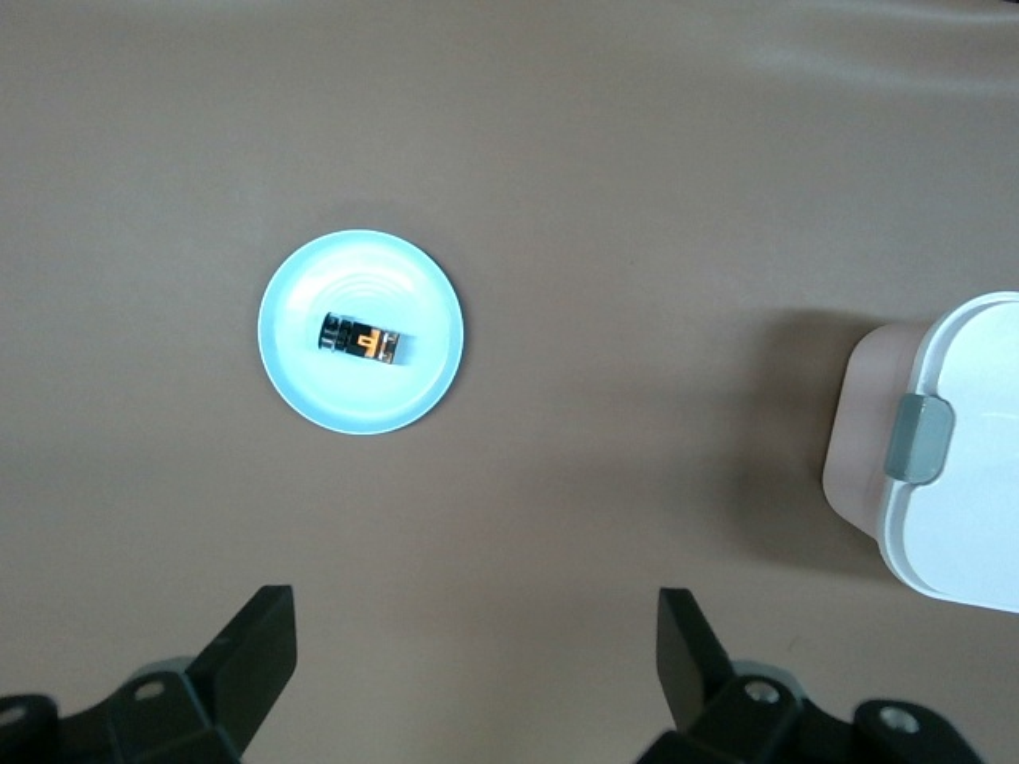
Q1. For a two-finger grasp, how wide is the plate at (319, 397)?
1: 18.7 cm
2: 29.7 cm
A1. 1

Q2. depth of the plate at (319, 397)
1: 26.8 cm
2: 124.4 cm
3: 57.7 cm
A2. 3

